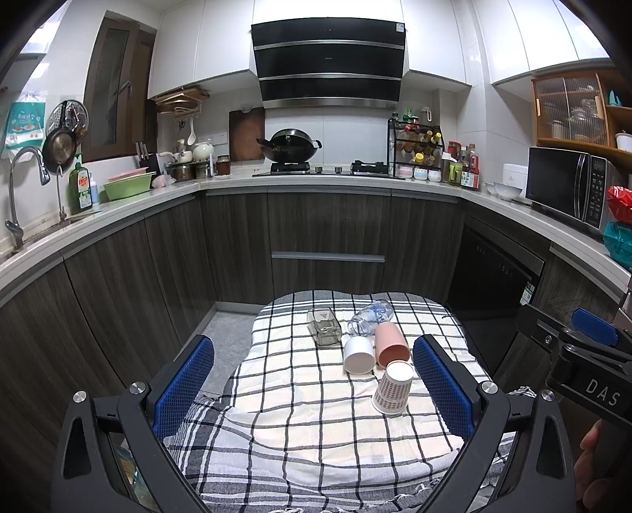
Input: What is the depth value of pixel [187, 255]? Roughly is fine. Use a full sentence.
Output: From the lens, pixel [187, 255] is about 1087 mm away.
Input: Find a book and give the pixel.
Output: No book in view, so I can't say.
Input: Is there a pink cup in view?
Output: yep
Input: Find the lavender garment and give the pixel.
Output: I don't see a lavender garment.
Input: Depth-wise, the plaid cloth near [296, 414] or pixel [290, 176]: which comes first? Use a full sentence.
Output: From the camera's viewpoint, the closer of the plaid cloth near [296, 414] and pixel [290, 176] is the plaid cloth near [296, 414].
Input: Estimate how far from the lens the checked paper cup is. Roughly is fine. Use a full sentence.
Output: Seen from the camera, the checked paper cup lies at a depth of 364 mm.
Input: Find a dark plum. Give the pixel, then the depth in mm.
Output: I don't see a dark plum.
